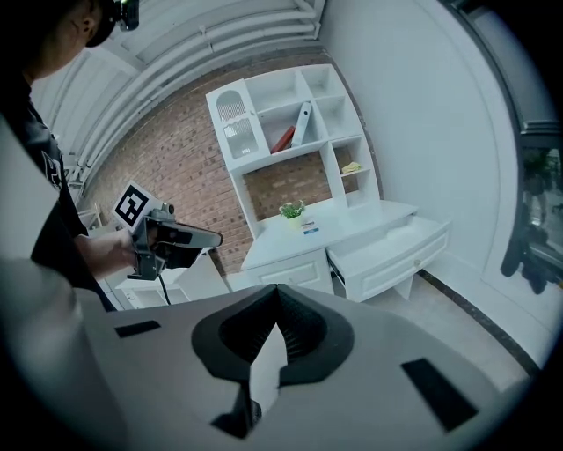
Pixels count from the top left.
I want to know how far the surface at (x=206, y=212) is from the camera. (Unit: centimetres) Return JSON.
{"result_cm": 122.4}

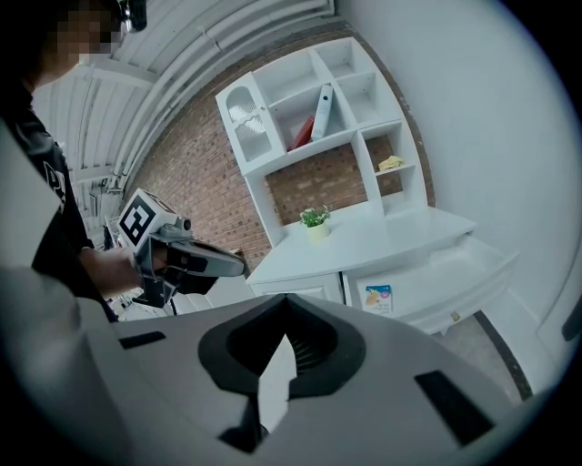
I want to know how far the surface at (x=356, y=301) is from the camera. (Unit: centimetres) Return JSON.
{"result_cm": 42.3}

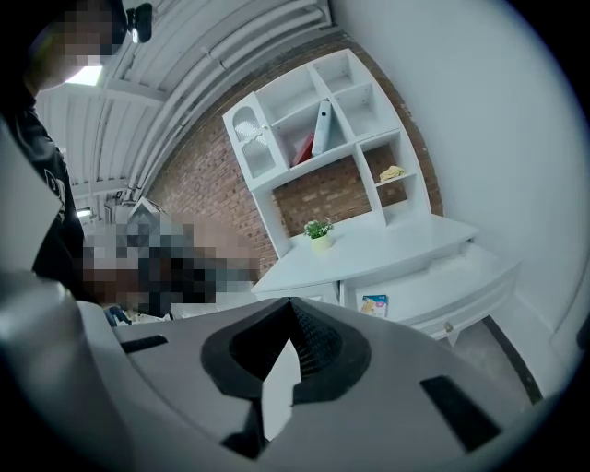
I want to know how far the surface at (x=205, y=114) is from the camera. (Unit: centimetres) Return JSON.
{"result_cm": 120.0}

